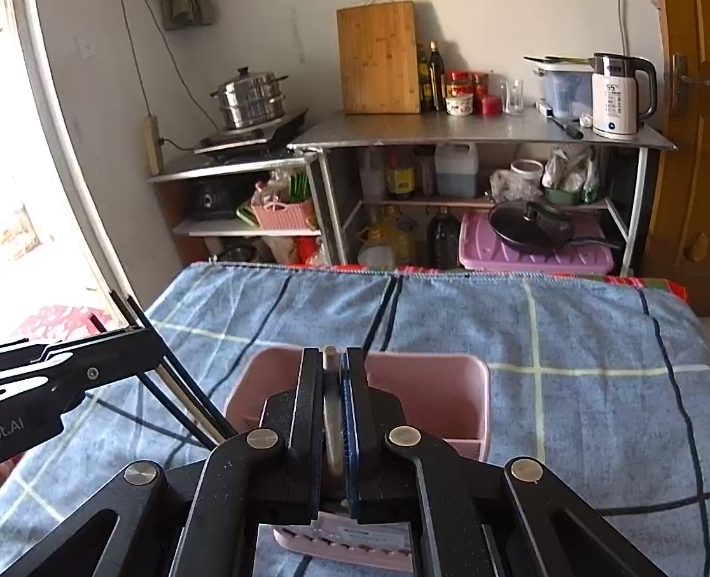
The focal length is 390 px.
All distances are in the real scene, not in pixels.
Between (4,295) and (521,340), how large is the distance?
11.791 feet

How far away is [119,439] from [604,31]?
174.2cm

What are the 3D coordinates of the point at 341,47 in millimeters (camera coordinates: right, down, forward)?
(-40, -925, 1305)

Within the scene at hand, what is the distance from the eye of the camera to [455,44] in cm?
121.6

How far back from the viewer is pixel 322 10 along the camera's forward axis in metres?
1.259

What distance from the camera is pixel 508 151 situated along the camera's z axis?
138.6cm

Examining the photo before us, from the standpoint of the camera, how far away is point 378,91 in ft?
4.424

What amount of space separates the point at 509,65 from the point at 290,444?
152.6 cm

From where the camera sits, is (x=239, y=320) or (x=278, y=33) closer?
(x=239, y=320)

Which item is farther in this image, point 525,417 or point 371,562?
point 525,417

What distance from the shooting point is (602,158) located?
3.927 ft

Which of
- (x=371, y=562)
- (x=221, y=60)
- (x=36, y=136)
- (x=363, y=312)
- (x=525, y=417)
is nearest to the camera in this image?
(x=371, y=562)

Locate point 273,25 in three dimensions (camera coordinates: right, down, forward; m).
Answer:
(-0.325, -1.088, 1.336)

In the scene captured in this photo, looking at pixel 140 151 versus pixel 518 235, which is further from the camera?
pixel 140 151

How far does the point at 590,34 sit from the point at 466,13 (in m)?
0.485

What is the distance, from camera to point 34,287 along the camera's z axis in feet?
7.438

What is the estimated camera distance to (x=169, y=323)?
0.521 meters

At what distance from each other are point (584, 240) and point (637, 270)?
285mm

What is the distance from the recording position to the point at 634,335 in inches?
14.37

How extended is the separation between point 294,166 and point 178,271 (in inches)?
29.63

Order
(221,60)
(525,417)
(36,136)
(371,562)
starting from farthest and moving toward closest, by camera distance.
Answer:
(221,60), (36,136), (525,417), (371,562)

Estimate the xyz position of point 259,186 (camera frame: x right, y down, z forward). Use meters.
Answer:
(-0.347, -0.372, 1.373)

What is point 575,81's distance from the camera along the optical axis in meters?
0.980
